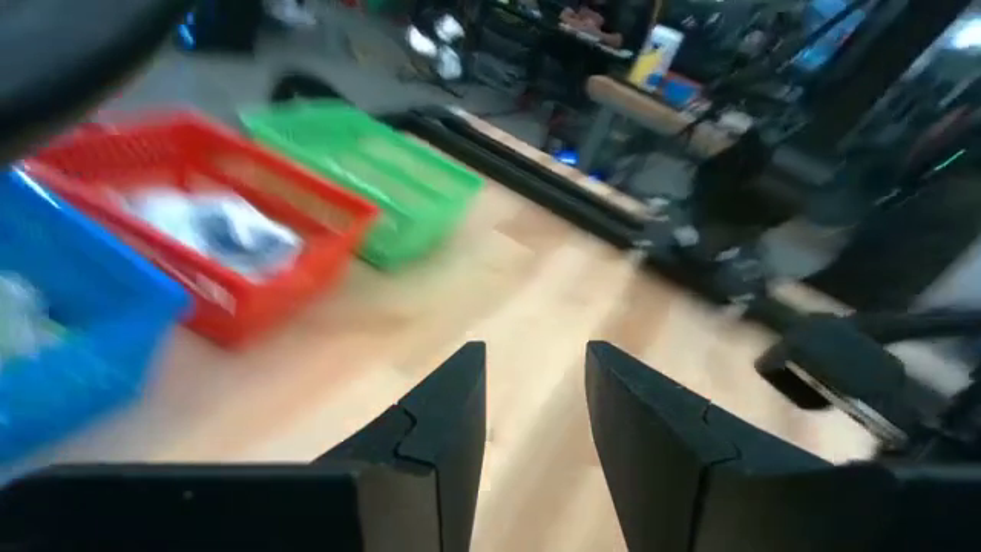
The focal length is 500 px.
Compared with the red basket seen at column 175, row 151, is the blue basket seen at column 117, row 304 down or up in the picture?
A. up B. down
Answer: B
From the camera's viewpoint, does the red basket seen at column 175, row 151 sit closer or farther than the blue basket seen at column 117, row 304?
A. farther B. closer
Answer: A
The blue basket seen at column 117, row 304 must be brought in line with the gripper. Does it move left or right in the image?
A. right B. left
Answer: A
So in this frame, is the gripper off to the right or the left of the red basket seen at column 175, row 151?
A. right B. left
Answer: A
